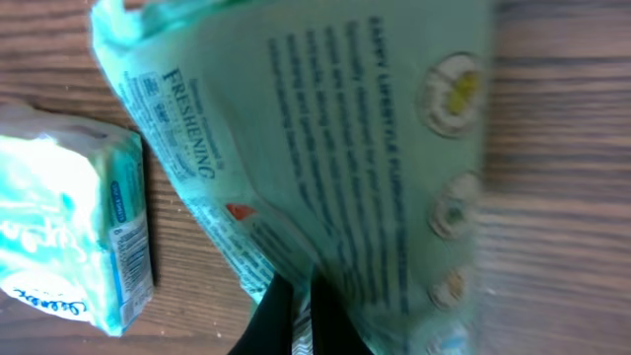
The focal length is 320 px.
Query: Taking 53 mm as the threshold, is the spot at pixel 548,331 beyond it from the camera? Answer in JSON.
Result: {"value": true}
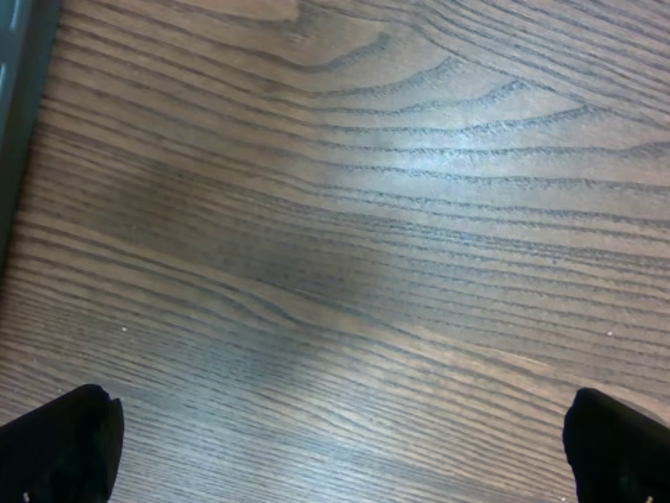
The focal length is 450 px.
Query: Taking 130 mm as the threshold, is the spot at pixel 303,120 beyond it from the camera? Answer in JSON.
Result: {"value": true}
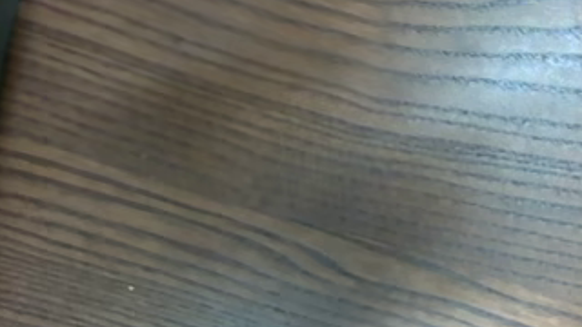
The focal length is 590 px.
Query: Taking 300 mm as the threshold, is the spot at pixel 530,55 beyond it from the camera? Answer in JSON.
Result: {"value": false}
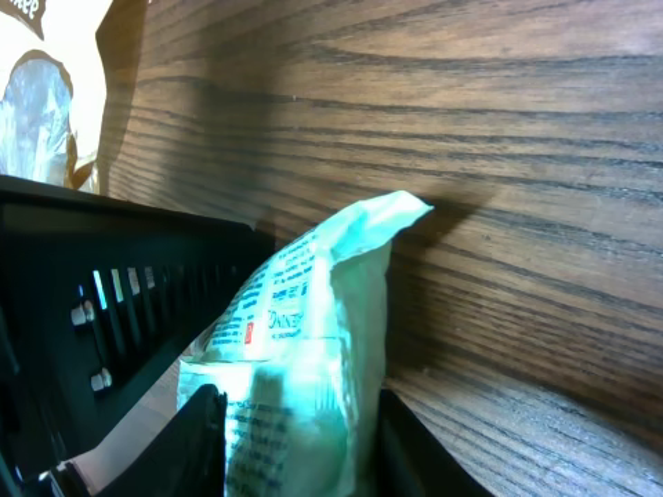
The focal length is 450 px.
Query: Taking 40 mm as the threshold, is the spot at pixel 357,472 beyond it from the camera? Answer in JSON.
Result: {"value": true}
